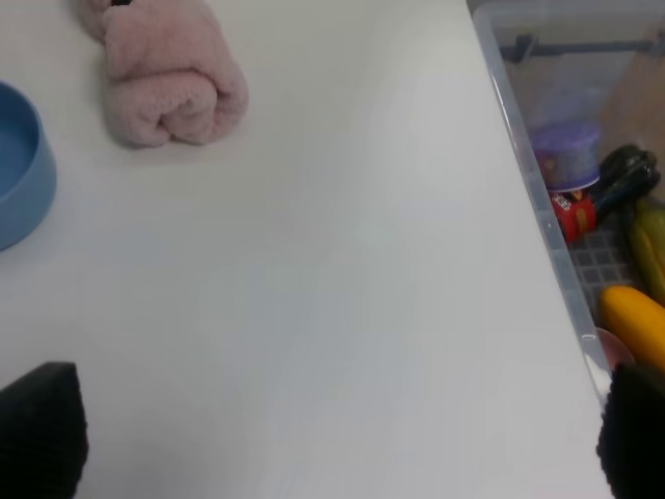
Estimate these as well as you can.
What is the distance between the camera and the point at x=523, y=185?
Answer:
48.5 cm
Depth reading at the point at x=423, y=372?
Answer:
40.1 cm
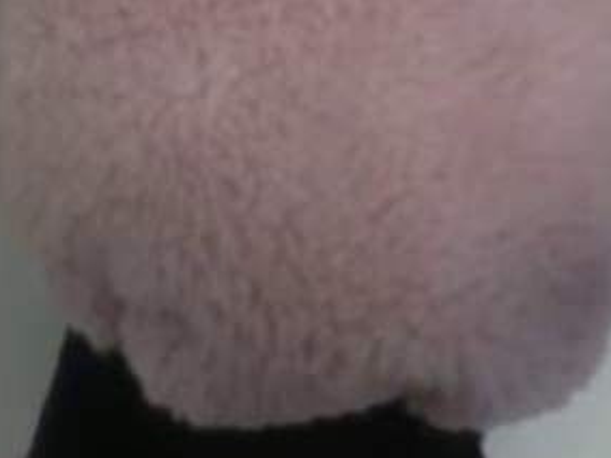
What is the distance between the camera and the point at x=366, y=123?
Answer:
12.7 cm
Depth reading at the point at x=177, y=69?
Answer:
12.8 cm
